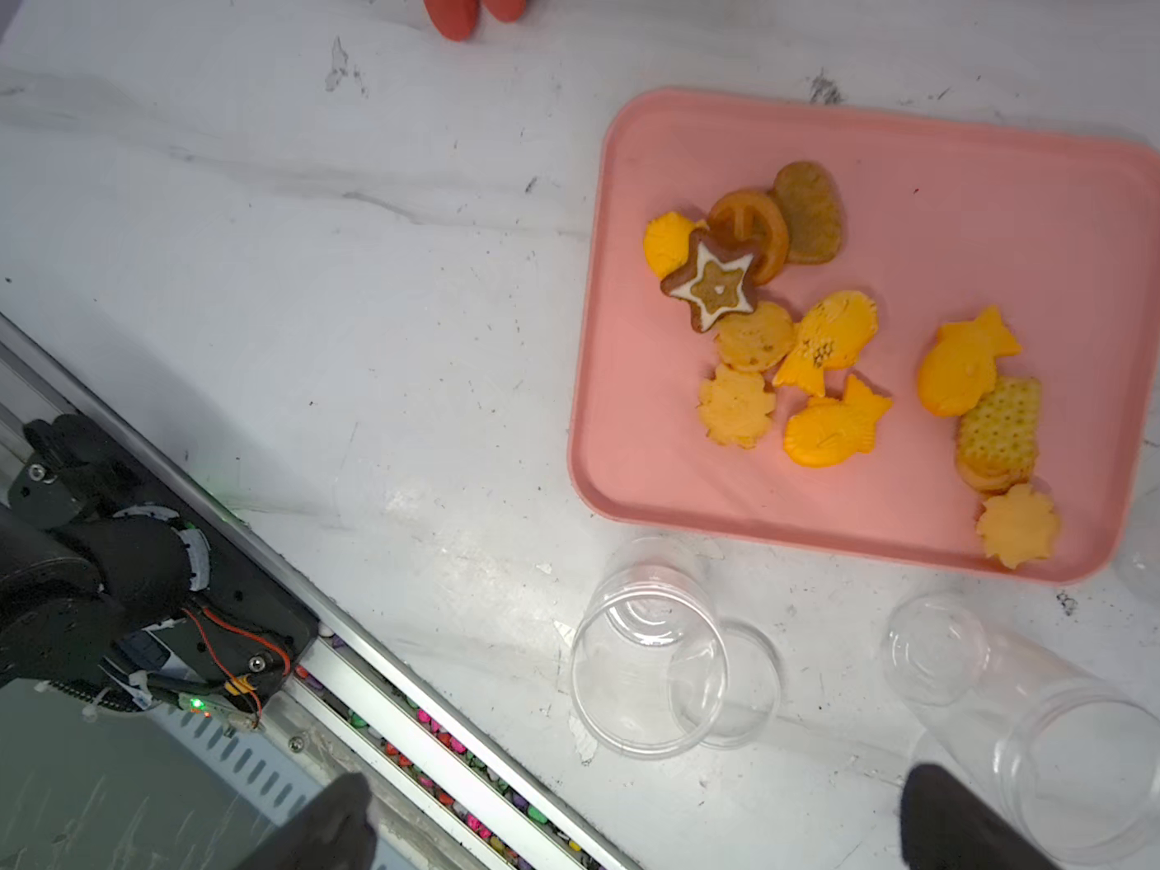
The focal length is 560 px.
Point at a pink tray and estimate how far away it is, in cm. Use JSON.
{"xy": [1032, 221], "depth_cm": 30.2}
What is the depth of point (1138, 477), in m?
0.313
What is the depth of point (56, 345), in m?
0.344
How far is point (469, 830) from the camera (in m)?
0.355
